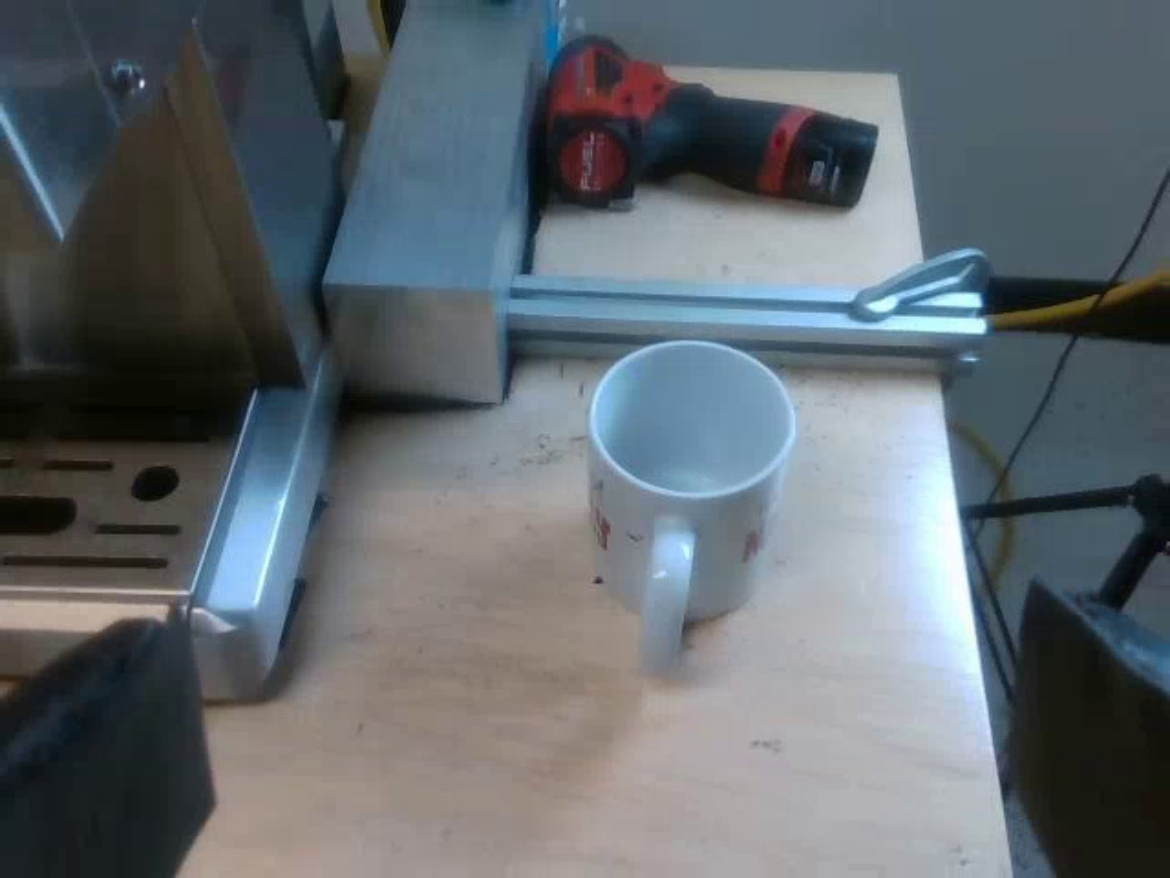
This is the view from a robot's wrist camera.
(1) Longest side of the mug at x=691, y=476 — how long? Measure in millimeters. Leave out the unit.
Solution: 120
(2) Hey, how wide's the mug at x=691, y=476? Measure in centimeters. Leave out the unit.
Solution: 7.4
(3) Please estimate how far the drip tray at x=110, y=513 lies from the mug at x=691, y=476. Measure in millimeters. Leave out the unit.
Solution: 248
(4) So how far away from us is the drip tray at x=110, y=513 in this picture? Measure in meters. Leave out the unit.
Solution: 0.455
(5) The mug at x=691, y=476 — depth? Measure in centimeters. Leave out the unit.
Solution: 51.5
